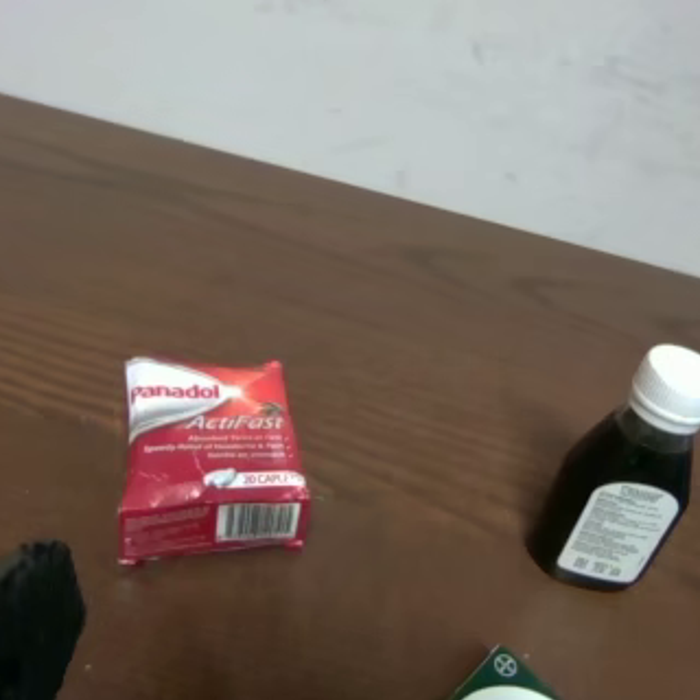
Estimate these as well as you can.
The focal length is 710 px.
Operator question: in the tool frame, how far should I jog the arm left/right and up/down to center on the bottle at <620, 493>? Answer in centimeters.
To line the gripper up with the bottle at <620, 493> in its own frame, it should move 9 cm right and 11 cm down.

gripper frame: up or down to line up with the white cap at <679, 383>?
Shift down.

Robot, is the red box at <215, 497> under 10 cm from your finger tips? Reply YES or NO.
NO

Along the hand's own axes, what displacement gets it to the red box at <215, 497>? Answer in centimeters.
You'd move 7 cm left, 10 cm down and 14 cm forward.

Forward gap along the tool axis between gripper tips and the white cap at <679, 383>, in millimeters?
The white cap at <679, 383> is 148 mm ahead.

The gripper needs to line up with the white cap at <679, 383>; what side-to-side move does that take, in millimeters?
Should be 101 mm right.

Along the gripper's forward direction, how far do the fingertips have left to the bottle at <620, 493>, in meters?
Roughly 0.15 m ahead of the tips.

